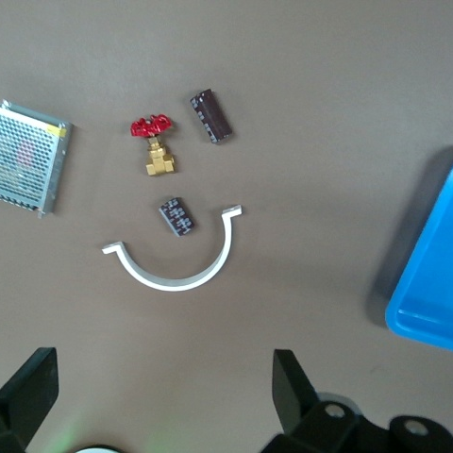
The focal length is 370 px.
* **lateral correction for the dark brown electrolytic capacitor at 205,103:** right
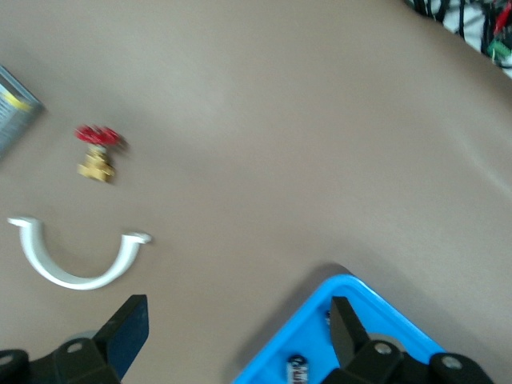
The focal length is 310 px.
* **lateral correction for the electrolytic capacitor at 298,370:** right
